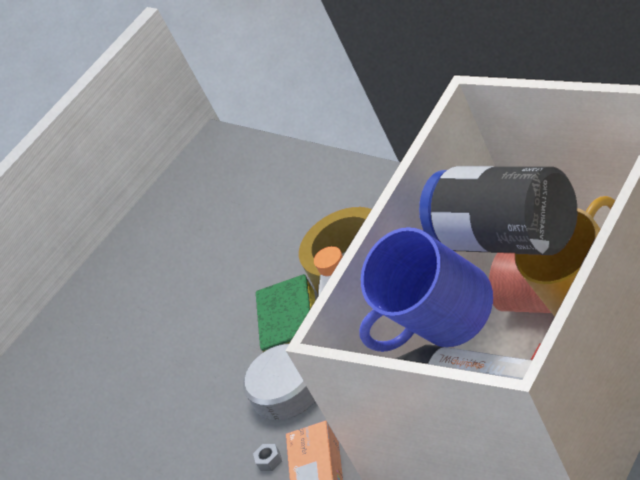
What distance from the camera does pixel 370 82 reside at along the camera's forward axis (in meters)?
2.607

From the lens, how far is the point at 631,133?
1.799m

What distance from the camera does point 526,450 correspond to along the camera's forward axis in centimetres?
161.1

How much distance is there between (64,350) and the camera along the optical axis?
216.2cm

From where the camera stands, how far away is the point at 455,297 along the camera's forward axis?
164.4cm

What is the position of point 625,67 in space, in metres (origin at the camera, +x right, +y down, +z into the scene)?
(0.378, -0.214, 2.223)

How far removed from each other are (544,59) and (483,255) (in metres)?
0.458

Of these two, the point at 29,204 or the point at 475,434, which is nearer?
the point at 475,434

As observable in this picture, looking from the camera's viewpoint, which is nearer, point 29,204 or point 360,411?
point 360,411

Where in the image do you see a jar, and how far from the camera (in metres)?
[500,209], 1.694 metres

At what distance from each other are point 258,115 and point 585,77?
1.562 metres

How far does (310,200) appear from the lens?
7.165ft

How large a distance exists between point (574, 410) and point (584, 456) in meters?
0.052

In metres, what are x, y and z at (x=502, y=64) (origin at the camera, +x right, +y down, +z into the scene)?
(0.242, -0.232, 2.376)

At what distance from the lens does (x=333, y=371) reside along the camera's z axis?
5.481 feet

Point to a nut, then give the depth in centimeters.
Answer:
(265, 453), 190.6 centimeters

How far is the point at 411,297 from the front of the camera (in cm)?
173.1

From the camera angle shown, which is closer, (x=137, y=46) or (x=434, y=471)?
(x=434, y=471)

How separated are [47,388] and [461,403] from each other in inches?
27.11
